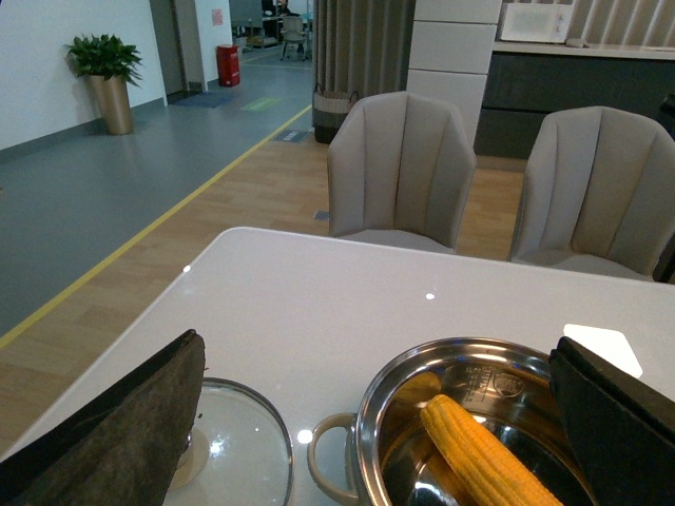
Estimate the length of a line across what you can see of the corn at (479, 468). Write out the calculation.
Physical span ≈ 4.6 cm
Opposite edges: (464, 484), (503, 445)
Apparent span = √((503 - 464)² + (484 - 445)²) = 55 px
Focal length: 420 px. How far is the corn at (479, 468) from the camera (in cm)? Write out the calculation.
Distance = focal length · physical span / apparent span = 420 · 4.6 / 55 = 35.1 cm
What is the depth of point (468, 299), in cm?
70.1
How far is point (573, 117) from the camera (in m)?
1.24
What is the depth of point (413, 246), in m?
1.42
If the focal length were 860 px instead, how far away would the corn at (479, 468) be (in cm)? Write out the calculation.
Distance = focal length · physical span / apparent span = 860 · 4.6 / 55 = 71.9 cm
